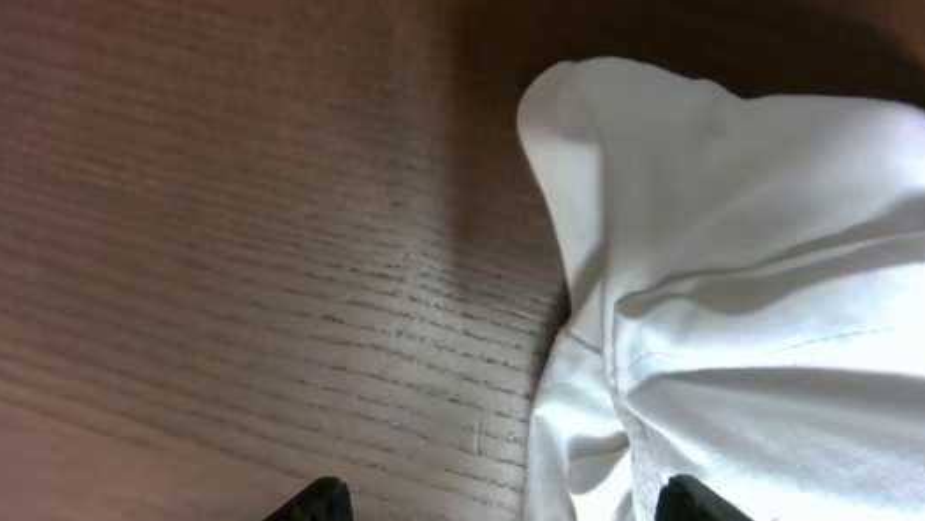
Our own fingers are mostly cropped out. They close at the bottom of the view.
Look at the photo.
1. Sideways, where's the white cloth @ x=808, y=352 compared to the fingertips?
Right by 7.1cm.
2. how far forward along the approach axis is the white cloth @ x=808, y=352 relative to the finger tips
4.3cm.
